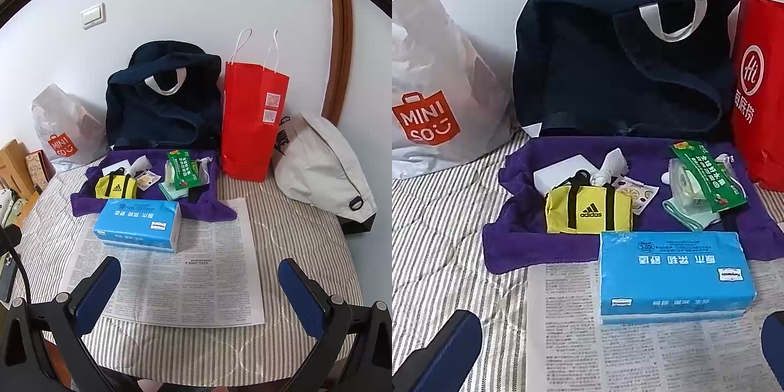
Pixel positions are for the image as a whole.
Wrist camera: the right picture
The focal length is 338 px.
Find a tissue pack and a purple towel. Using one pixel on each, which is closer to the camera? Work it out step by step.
Tissue pack: at (674, 275), depth ≈ 32.1 cm
Purple towel: at (517, 236), depth ≈ 37.2 cm
Comparison: 32.1 < 37.2
Closer to the camera: tissue pack
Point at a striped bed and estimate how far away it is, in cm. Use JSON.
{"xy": [418, 253], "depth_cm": 39.3}
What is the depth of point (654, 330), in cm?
34.1
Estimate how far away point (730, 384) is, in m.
0.295
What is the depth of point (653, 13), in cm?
38.5
